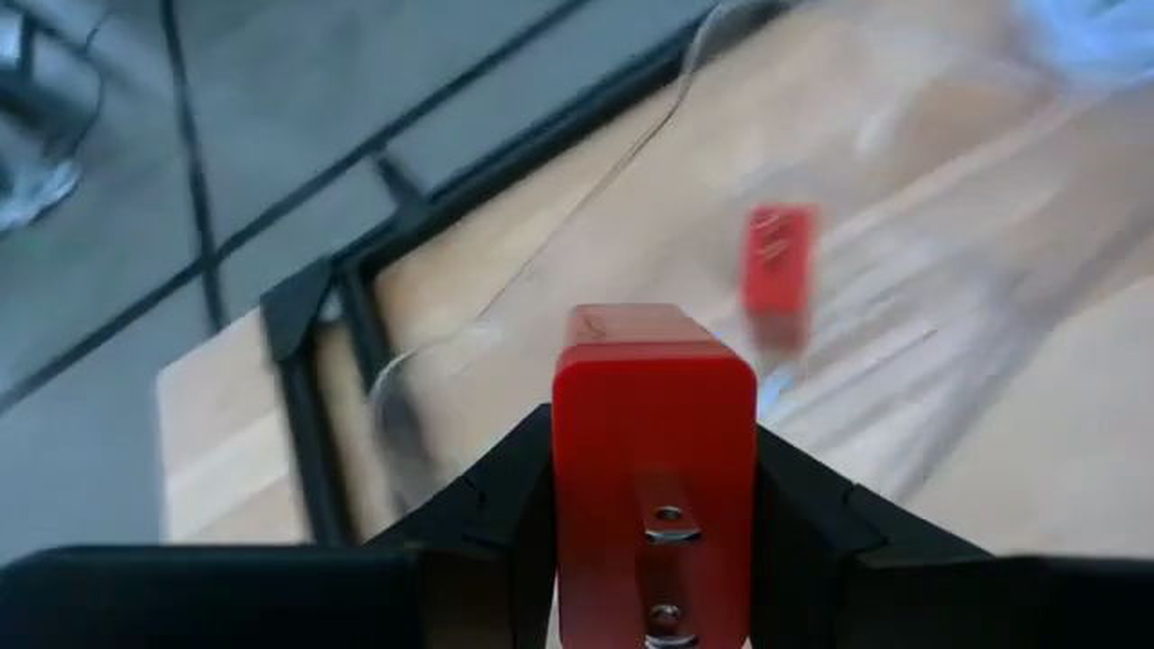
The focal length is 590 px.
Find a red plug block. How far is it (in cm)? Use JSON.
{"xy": [783, 224], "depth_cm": 25.0}
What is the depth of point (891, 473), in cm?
25.7
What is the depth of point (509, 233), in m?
0.37
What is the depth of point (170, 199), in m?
1.82
